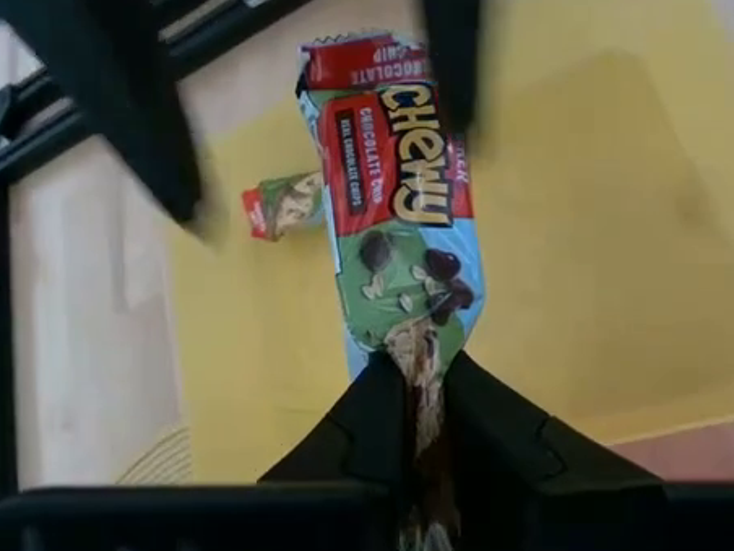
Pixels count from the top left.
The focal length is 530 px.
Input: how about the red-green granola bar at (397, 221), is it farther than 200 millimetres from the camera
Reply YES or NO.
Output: NO
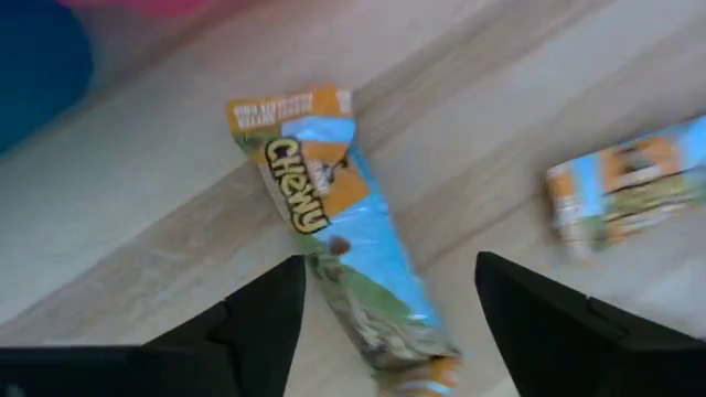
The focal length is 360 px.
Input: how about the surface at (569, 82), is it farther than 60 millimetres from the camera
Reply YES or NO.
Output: YES
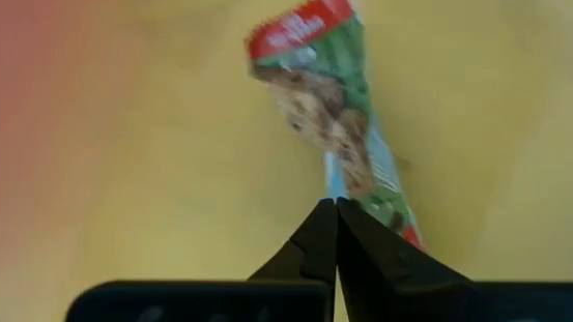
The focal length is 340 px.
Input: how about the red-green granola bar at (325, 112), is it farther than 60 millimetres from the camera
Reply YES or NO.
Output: YES
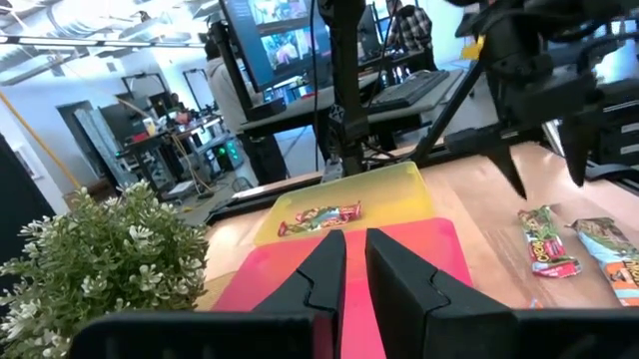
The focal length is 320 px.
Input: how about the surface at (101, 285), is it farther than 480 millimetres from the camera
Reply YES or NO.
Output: NO
